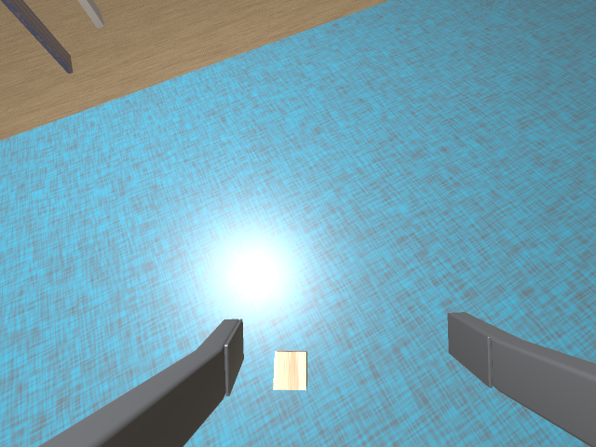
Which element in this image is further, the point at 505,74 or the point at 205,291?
the point at 505,74

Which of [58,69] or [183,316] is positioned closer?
[183,316]

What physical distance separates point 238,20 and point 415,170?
102.84 inches

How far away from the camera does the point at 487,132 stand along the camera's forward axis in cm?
24.1

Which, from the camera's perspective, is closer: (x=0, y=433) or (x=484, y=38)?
(x=0, y=433)

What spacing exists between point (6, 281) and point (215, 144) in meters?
0.212

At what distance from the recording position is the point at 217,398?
7.8cm

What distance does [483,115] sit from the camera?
9.88 inches

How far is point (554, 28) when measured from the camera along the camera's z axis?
307mm

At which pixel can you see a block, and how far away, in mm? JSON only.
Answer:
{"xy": [291, 371], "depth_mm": 145}

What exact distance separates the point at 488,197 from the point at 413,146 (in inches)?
3.12

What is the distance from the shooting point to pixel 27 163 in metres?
0.261

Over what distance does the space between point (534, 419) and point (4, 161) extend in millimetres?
511

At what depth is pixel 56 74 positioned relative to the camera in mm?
1911

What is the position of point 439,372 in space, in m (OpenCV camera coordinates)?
(0.091, 0.096, 0.157)

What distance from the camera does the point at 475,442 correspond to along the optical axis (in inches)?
5.55

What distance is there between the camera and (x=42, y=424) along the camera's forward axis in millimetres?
158

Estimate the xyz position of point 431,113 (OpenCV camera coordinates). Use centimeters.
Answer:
(14.2, -11.7, 25.7)
